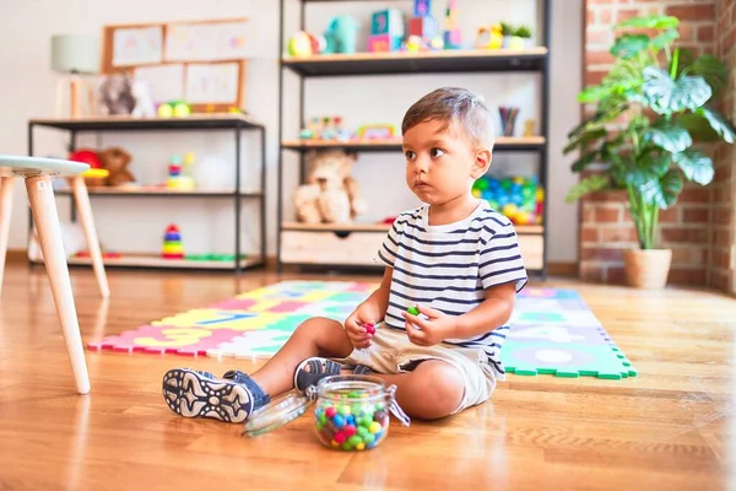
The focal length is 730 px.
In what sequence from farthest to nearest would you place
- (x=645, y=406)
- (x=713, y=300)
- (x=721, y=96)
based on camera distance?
(x=721, y=96)
(x=713, y=300)
(x=645, y=406)

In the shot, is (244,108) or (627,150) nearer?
(627,150)

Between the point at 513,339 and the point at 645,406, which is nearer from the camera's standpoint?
the point at 645,406

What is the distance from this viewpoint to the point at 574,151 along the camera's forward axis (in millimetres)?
3408

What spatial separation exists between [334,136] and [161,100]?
1.05 meters

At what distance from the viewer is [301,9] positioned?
11.9ft

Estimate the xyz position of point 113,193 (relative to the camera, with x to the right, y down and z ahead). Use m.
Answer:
(-1.26, -0.26, 3.60)

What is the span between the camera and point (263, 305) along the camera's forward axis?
2.26 meters

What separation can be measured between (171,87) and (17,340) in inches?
93.1

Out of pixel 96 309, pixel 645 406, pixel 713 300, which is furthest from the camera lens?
pixel 713 300

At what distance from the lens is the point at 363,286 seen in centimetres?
281

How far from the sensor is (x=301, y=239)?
337 centimetres

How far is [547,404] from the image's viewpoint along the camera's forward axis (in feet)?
3.85

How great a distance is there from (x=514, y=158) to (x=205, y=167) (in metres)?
1.51

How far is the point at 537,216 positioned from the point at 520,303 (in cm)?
96

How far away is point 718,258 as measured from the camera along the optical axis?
299 centimetres

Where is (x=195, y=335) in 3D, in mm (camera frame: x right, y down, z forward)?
(-407, 213, 1715)

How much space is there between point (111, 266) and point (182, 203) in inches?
19.7

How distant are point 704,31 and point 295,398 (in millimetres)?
2782

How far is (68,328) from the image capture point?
1.15 metres

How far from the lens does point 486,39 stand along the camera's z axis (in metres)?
3.19

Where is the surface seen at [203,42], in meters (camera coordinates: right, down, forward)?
(-0.85, -1.05, 3.75)

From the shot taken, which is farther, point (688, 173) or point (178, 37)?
point (178, 37)
